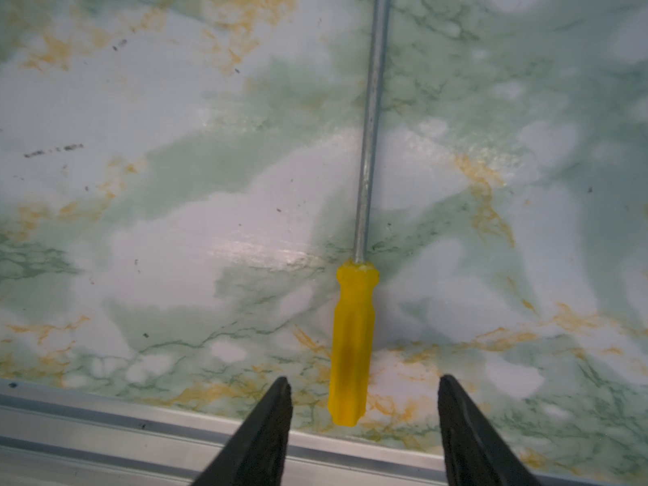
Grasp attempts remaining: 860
Q: What's the distance to pixel (245, 163) from the camera position?
A: 0.112 meters
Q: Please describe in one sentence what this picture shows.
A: A screwdriver with a yellow handle and a metal shaft lies on a marble-patterned surface, with two dark gripper fingers visible at the bottom edge.
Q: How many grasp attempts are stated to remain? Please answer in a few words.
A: 860 grasp attempts
Q: Find the distance between pixel (315, 360) and the camera.
A: 0.132 meters
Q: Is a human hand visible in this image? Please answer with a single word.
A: No
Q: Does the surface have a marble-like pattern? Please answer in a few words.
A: Yes, it does.
Q: What is the depth value of the screwdriver at pixel (352, 329)?
A: 0.109 meters
